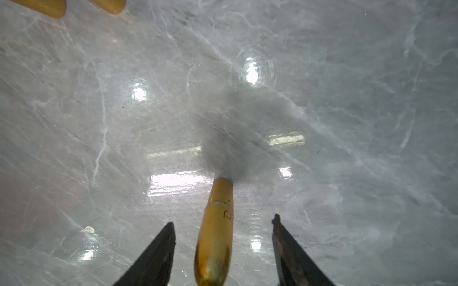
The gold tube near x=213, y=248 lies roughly 19 mm from the fingertips.
